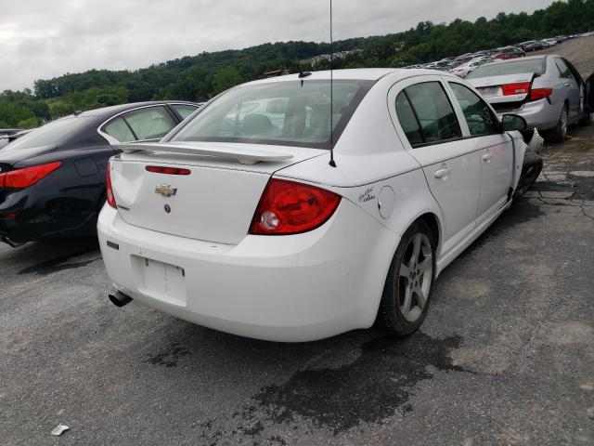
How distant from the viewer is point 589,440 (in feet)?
5.81

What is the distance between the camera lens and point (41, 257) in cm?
484

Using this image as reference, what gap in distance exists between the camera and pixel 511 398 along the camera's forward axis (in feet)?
6.70

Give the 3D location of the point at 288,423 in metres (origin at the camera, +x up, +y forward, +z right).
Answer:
(-0.88, 2.03, -0.04)

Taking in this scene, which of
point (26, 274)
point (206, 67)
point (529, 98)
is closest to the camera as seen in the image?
point (26, 274)

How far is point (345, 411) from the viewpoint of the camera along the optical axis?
2.06 metres

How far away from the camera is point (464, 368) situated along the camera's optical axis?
227 cm

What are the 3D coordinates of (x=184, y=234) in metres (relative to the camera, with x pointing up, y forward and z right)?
(-0.06, 2.21, -0.54)

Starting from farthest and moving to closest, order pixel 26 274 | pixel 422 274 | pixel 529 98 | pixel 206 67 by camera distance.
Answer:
1. pixel 206 67
2. pixel 529 98
3. pixel 26 274
4. pixel 422 274

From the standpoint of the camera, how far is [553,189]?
5242 millimetres

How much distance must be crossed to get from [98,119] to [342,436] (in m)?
4.15

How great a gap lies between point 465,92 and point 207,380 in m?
2.74

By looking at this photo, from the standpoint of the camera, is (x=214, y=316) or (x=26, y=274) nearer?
(x=214, y=316)

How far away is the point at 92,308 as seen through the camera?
339 cm

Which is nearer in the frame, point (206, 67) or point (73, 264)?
point (73, 264)

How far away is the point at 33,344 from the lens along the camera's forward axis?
9.69 ft

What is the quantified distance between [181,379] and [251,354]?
0.39m

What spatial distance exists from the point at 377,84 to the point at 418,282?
115cm

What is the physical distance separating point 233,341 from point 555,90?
22.4ft

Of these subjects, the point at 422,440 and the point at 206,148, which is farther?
the point at 206,148

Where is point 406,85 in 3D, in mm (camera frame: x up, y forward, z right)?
(823, 2787, 661)

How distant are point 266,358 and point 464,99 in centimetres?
234

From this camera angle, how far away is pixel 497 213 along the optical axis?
152 inches
